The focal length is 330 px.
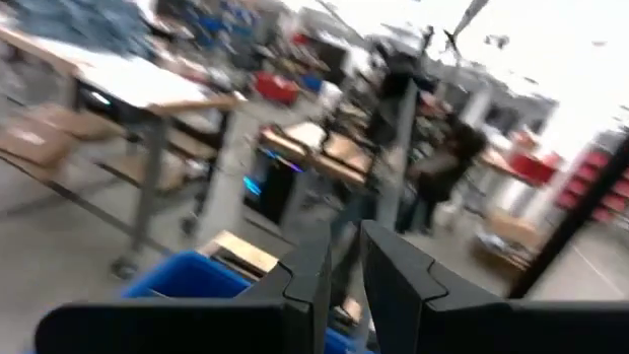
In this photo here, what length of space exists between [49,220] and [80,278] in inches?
20.66

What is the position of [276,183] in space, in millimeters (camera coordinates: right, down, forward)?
(-316, 51, 2748)

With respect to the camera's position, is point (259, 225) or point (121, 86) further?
point (259, 225)

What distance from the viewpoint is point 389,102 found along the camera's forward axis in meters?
0.487

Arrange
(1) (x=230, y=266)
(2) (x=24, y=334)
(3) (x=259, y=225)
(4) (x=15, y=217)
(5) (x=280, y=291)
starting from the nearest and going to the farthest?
(5) (x=280, y=291), (1) (x=230, y=266), (2) (x=24, y=334), (4) (x=15, y=217), (3) (x=259, y=225)

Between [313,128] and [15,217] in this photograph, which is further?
[313,128]

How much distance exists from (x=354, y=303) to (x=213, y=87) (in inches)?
58.22

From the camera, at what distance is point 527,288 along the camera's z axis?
673 millimetres

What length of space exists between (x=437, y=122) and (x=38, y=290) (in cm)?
189.9

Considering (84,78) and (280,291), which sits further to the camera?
(84,78)

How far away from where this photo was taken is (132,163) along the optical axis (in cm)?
192.8

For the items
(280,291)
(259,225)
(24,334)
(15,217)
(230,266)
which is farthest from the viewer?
(259,225)

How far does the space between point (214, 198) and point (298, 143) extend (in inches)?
35.52

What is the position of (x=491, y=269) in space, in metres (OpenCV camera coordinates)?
(1.847, 0.963, 3.382)

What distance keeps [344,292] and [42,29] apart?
185.8cm

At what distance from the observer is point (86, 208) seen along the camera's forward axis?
2125 mm

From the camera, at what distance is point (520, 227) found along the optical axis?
11.550 feet

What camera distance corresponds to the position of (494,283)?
313.0 centimetres

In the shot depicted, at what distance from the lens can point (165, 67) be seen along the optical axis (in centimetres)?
190.1

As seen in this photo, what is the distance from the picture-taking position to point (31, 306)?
4.755ft

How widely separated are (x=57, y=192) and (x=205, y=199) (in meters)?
0.951

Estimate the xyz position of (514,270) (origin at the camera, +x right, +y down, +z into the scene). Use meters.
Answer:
(2.080, 0.969, 3.357)

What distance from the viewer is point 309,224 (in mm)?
3002
